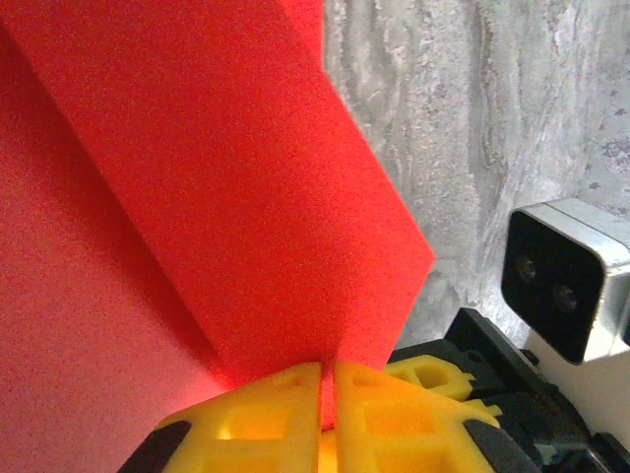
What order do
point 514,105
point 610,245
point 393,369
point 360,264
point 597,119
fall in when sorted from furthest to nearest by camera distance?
point 597,119, point 514,105, point 393,369, point 610,245, point 360,264

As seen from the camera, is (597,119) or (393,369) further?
(597,119)

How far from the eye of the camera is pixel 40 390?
6.5 cm

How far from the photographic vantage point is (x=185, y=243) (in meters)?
0.068

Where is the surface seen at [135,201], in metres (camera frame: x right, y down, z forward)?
(-0.030, -0.006, 0.062)

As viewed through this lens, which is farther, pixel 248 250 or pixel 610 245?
pixel 610 245

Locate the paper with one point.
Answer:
(226,197)

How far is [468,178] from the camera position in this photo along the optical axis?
0.655 ft

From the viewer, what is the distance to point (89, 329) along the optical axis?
0.222 feet

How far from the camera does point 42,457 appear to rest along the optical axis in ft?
0.229

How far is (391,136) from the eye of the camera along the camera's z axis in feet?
0.433

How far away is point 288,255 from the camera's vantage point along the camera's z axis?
7.7 cm

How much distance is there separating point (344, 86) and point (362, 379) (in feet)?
0.249

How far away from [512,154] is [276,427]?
23.8 centimetres

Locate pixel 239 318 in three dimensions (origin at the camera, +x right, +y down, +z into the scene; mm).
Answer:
(-16, 16, 78)

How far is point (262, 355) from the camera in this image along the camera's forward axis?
8.4 centimetres

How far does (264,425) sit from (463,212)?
0.558ft

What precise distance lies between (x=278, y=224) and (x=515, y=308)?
0.115 m
